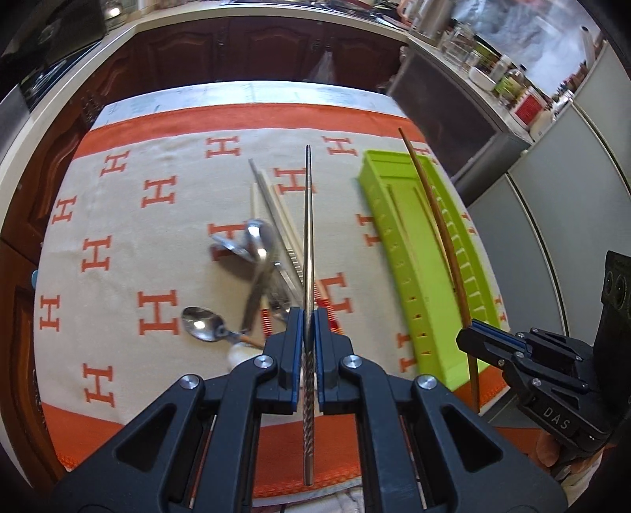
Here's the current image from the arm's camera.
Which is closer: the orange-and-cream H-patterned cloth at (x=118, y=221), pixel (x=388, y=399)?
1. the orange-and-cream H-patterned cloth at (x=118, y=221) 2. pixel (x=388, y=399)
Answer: 2. pixel (x=388, y=399)
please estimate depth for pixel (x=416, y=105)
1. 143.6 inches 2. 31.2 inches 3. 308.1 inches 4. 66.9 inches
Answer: 2. 31.2 inches
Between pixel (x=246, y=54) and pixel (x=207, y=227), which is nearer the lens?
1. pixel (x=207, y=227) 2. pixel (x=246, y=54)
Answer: 1. pixel (x=207, y=227)
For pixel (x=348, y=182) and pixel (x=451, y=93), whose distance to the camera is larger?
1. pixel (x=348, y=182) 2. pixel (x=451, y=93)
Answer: 2. pixel (x=451, y=93)
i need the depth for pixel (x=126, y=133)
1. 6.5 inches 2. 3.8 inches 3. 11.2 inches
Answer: 3. 11.2 inches
